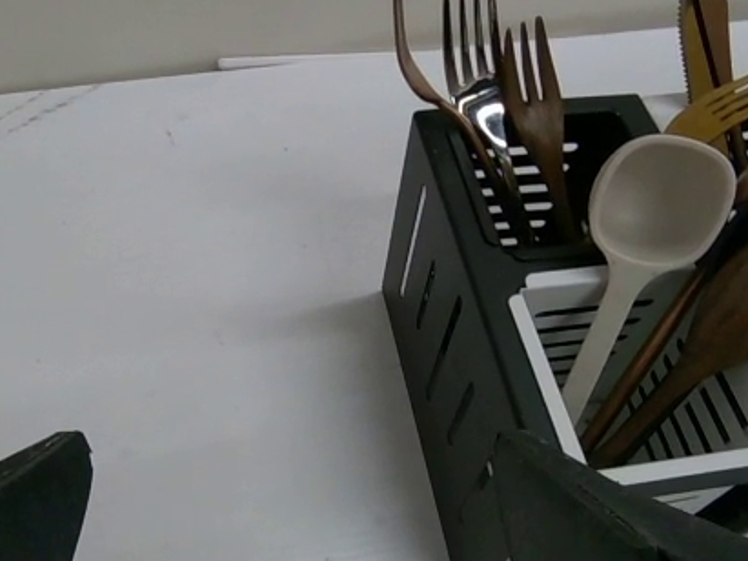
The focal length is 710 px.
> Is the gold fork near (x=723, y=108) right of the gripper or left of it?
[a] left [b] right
[b]
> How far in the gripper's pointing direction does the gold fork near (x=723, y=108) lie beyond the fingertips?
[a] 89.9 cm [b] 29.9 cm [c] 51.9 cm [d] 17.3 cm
[d]
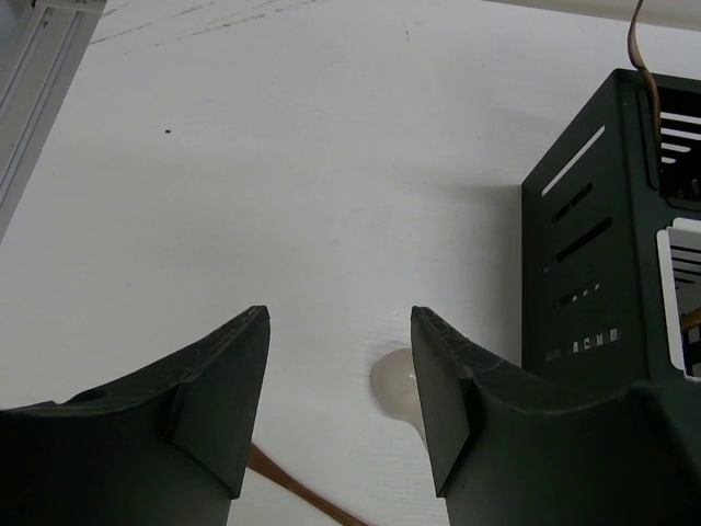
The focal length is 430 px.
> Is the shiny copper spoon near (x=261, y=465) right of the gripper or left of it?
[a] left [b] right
[a]
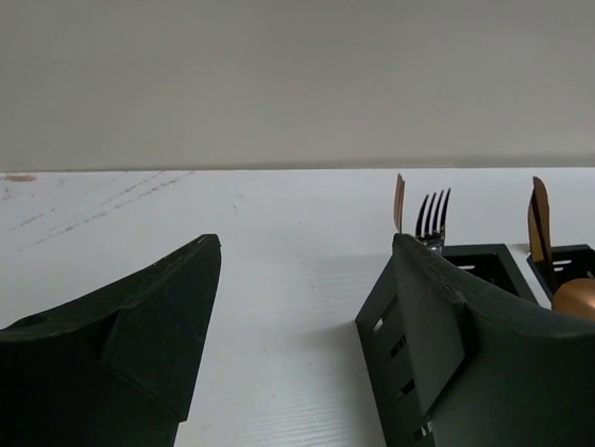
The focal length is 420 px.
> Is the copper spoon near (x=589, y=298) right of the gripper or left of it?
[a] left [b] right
[b]
